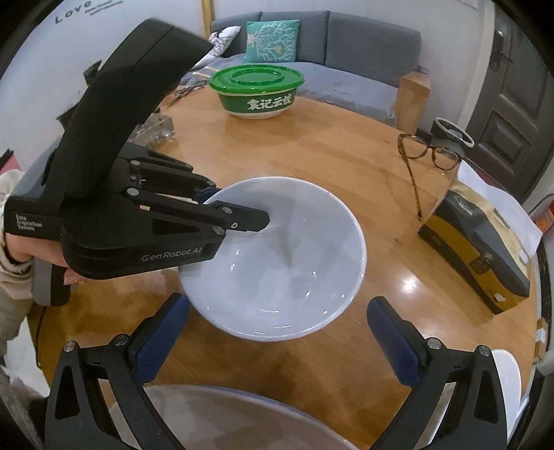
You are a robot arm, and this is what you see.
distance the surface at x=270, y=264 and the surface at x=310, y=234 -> 1.6 inches
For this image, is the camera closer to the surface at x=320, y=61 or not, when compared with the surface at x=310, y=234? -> no
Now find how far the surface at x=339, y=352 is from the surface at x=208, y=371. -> 4.1 inches
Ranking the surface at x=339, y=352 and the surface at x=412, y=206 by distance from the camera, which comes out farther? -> the surface at x=412, y=206
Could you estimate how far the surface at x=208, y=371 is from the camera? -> 5.3 inches
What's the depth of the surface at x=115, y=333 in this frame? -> 5.7 inches
